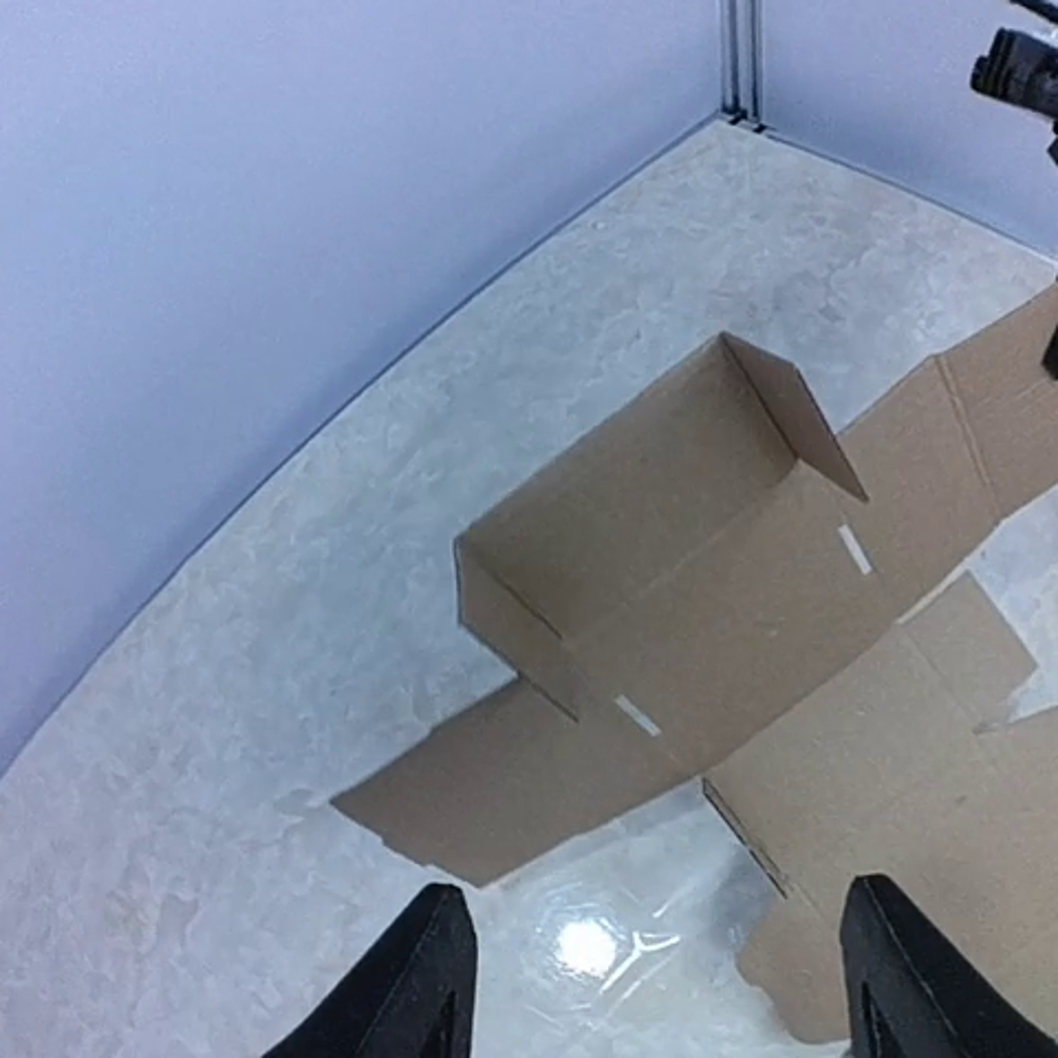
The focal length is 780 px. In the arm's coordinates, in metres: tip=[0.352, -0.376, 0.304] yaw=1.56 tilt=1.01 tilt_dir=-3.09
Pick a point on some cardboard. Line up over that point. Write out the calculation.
Cardboard: pixel (695, 589)
Spot straight below the gripper: (718, 946)
Error right in the image ~ 0.002 m
Error up in the image ~ 0.118 m
Image right, in the arm's axes = (cos(yaw), sin(yaw)) = (cos(1.56), sin(1.56)) = (0.011, 1.000)
Image up, in the arm's axes = (-sin(yaw), cos(yaw)) = (-1.000, 0.011)
Move = error right * image right + error up * image up = 0.002 * (0.011, 1.000) + 0.118 * (-1.000, 0.011) = (-0.118, 0.003) m
New position = tip + move = (0.352, -0.376) + (-0.118, 0.003) = (0.234, -0.373) m
Distance to move = sqrt((-0.118)**2 + 0.003**2) = 0.118 m
Lined up before the move (within 0.02 m)? 0.118 >= 0.02, so no
